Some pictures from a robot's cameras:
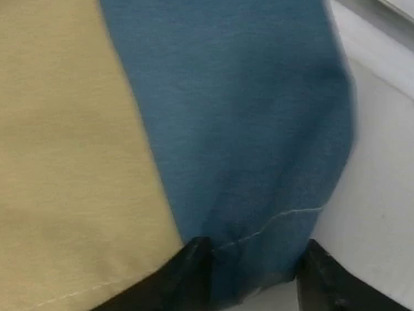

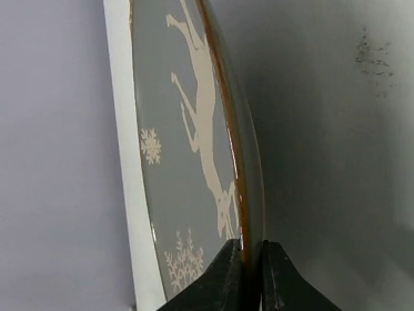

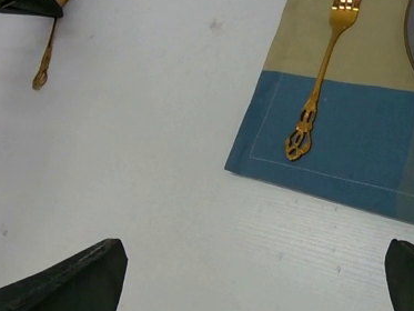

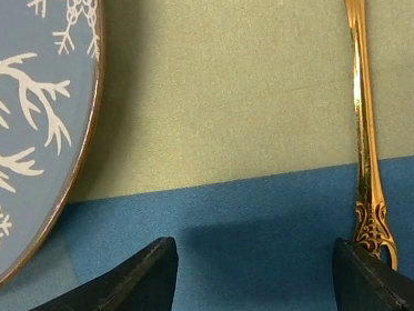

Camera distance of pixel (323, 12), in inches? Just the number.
5.4
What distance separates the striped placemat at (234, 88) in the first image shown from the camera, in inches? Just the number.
6.0
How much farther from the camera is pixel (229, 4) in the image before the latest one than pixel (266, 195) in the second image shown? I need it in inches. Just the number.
11.2
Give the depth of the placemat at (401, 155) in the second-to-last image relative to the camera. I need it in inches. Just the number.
13.6
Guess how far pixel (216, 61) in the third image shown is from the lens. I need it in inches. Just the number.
18.9
